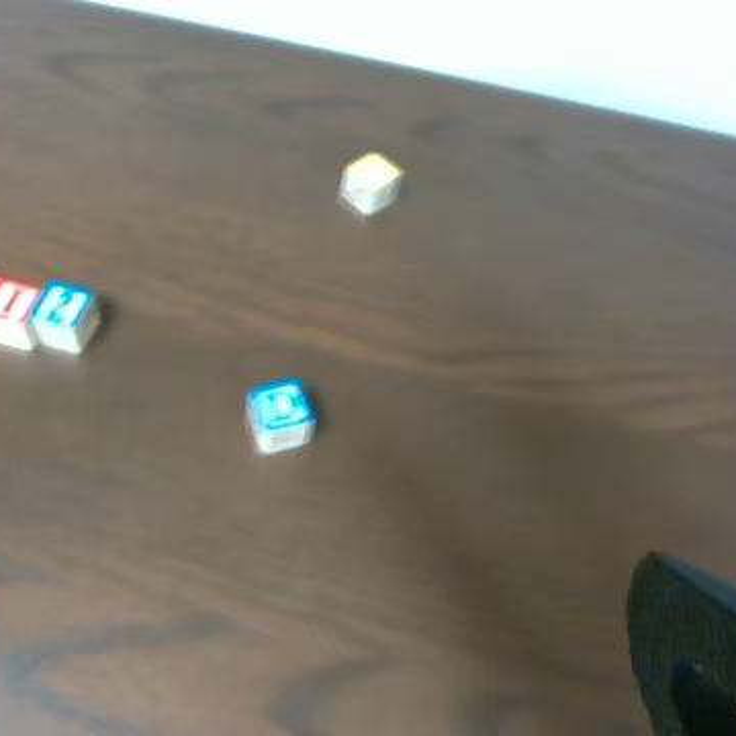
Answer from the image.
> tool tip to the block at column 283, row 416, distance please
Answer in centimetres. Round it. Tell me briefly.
Approximately 29 cm.
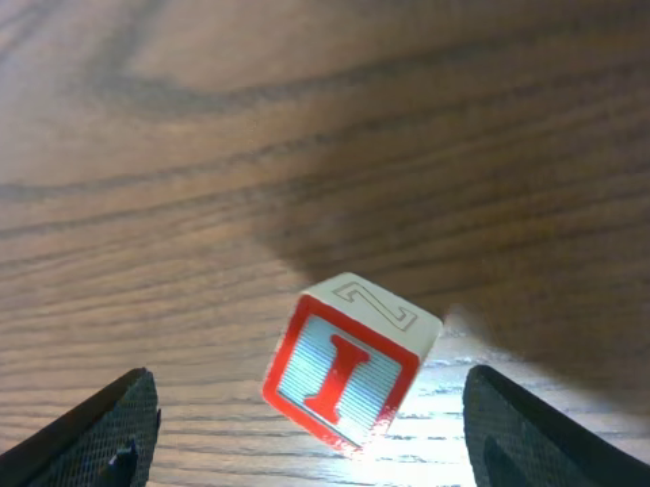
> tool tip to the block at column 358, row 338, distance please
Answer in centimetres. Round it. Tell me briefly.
Approximately 2 cm.
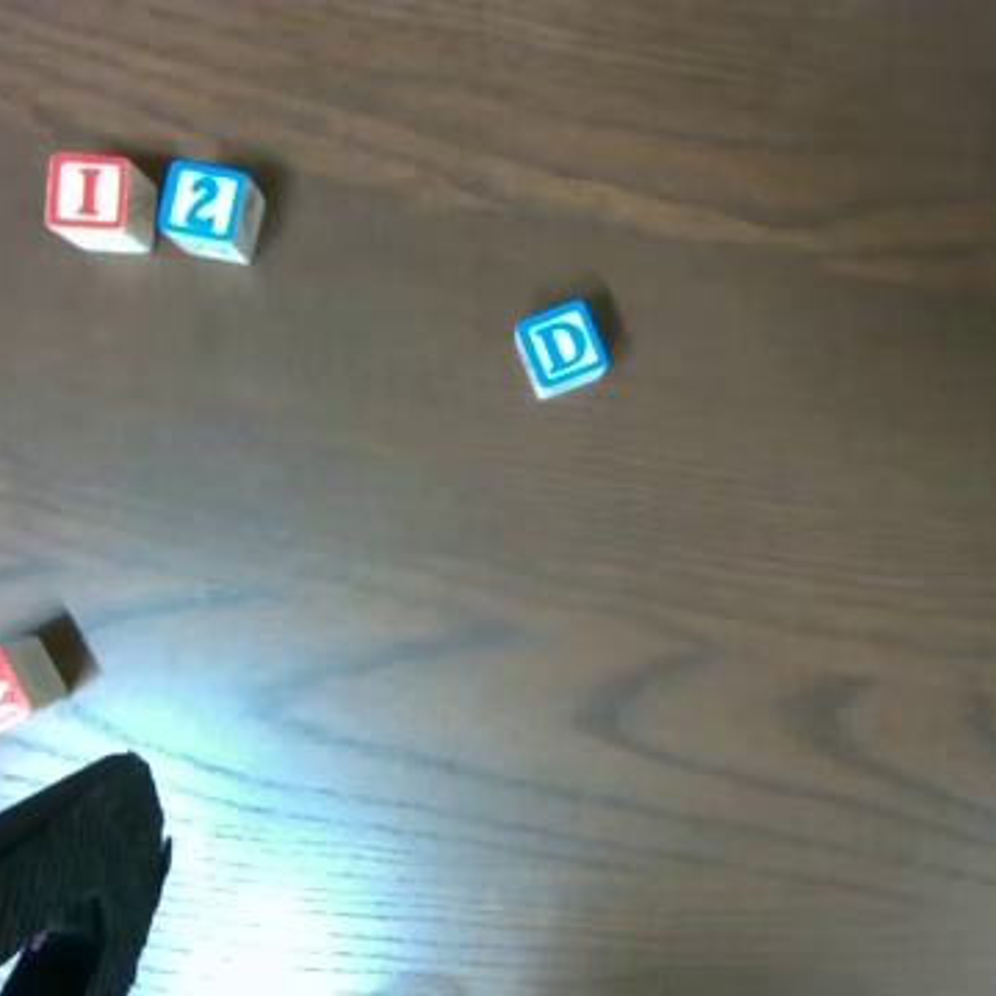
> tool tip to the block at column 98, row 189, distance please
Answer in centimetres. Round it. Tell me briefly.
Approximately 35 cm.
